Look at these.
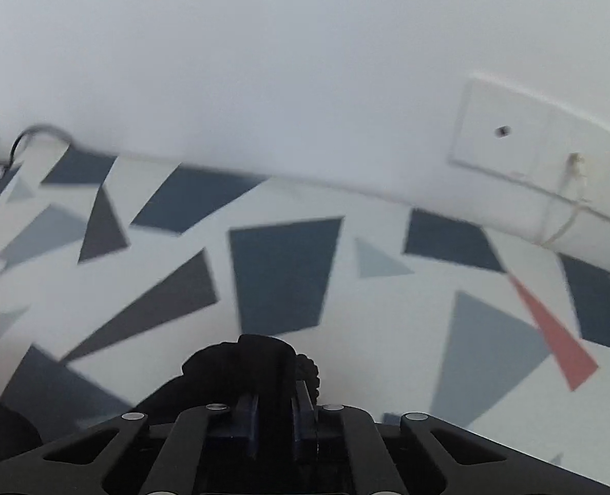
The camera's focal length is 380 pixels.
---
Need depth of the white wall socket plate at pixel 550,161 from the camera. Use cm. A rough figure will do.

About 32 cm

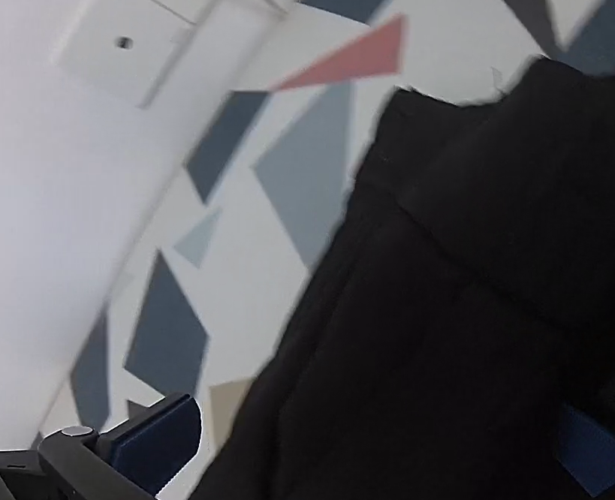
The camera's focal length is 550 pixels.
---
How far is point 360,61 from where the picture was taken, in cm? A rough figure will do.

About 37 cm

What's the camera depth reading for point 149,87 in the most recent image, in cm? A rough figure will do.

About 45 cm

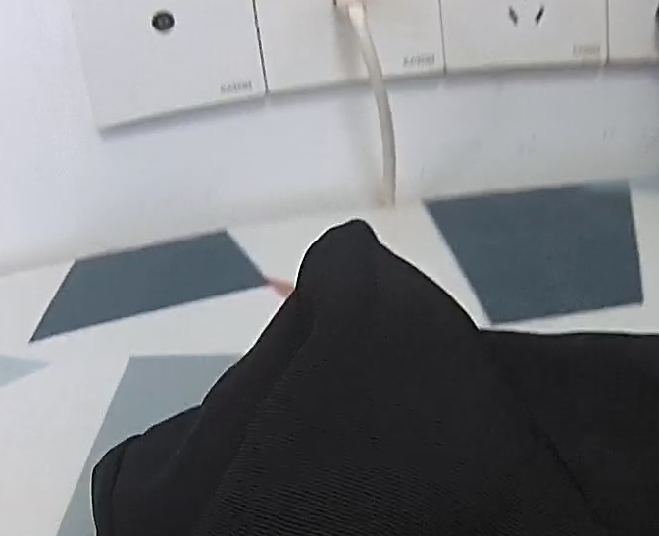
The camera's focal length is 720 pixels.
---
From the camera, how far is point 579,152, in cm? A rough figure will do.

About 37 cm

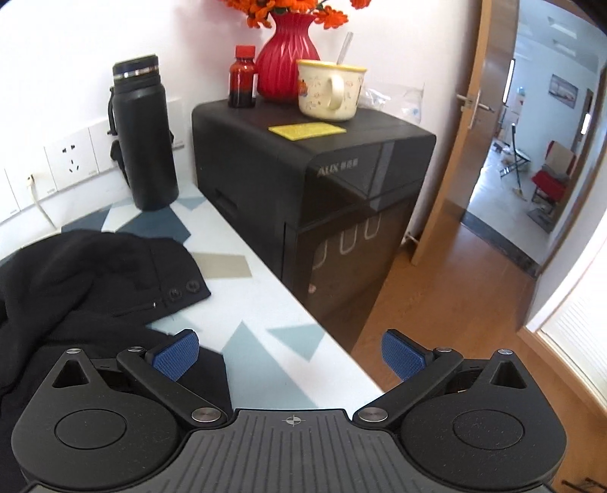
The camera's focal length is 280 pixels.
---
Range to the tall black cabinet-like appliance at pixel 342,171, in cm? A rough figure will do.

About 30 cm

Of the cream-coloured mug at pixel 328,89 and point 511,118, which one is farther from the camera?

Point 511,118

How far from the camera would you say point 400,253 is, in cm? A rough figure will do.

About 155 cm

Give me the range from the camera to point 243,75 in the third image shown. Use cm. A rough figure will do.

About 34 cm

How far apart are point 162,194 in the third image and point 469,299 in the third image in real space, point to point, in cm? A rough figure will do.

About 17 cm

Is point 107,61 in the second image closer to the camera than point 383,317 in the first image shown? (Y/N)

N

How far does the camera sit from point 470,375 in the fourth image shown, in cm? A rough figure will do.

About 7 cm

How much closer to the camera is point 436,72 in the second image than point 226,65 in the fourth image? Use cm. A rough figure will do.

10 cm

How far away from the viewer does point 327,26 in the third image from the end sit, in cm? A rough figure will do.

About 42 cm

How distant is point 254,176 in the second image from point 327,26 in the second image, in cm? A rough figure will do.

About 13 cm

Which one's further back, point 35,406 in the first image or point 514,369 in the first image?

Point 514,369 in the first image

